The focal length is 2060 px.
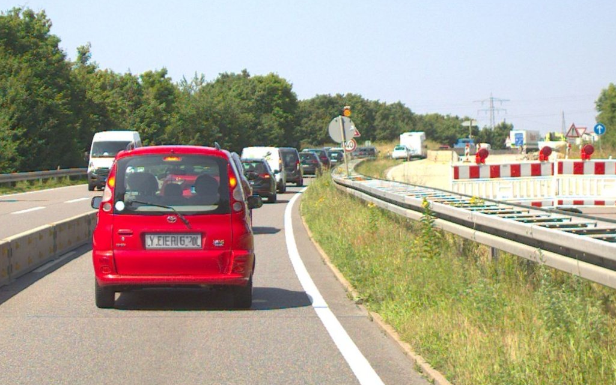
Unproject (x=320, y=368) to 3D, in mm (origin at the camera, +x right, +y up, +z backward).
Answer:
(87, -1282, -15116)

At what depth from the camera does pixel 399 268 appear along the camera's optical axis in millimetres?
24378

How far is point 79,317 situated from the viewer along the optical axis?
19.7m

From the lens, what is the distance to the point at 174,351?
16.4m

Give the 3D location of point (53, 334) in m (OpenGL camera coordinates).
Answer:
(-2.19, -1.22, -17.67)

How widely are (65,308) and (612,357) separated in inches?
366

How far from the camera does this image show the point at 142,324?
61.9 feet

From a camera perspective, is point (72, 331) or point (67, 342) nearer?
point (67, 342)

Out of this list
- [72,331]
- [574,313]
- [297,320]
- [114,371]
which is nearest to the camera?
[574,313]

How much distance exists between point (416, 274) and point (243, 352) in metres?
5.88

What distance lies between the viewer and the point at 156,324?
62.6 ft

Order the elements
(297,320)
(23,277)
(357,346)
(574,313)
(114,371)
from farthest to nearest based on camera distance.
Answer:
(23,277) → (297,320) → (357,346) → (114,371) → (574,313)

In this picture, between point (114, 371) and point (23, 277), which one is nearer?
point (114, 371)

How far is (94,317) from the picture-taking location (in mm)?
19893

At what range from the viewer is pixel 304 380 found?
14298 mm

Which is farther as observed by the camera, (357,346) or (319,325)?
(319,325)

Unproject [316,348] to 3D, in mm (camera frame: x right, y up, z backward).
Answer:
(68, -1254, -16675)

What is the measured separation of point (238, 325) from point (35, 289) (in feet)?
16.8

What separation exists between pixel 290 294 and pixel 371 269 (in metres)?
2.21

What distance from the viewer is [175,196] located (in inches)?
806

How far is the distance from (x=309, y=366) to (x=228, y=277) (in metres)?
5.08

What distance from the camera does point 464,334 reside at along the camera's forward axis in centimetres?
1555

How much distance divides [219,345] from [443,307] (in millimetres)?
2462
